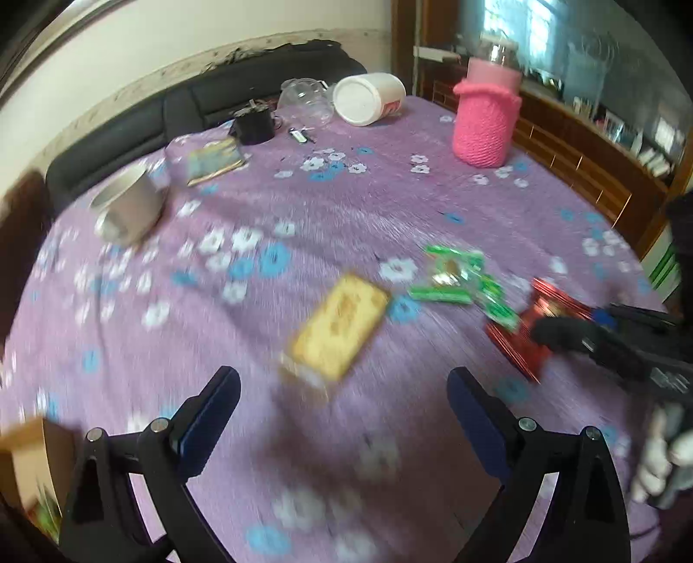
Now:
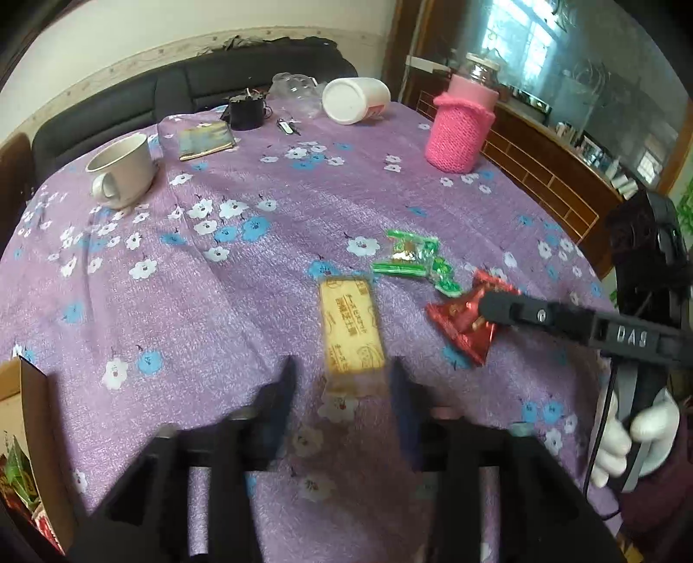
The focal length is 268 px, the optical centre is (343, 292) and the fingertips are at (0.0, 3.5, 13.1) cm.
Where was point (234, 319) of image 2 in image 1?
[256, 369]
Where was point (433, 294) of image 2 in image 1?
[483, 321]
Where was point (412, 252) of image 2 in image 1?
[455, 273]
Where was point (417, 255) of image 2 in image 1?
[461, 276]
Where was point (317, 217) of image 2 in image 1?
[342, 238]
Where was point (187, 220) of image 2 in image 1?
[197, 256]
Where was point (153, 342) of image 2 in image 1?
[172, 393]
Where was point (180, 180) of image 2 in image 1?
[189, 209]
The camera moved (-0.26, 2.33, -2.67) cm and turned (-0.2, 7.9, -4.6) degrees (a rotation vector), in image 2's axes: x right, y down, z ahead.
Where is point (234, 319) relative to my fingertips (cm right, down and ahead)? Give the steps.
Match in image 1: (256, 369)
Lens distortion: too large to triangulate
Depth by eye ≈ 16.7 cm
Right of the camera ≈ -7.2 cm
Down from the camera ≈ 1.8 cm
Offset = (right, down, depth) - fingertips = (-7.2, 1.8, 16.7) - (0.0, 3.5, 13.1) = (-7.2, -1.7, 3.6) cm
Between the fingers? no
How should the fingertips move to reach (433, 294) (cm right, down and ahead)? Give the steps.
Match in image 1: (483, 321)
Lens distortion: too large to triangulate
Depth by eye ≈ 20.2 cm
Right of the camera ≈ 7.1 cm
Down from the camera ≈ 0.1 cm
Offset = (right, down, depth) - fingertips = (7.1, 0.1, 20.2) - (0.0, 3.5, 13.1) = (7.1, -3.4, 7.1) cm
Between the fingers? no
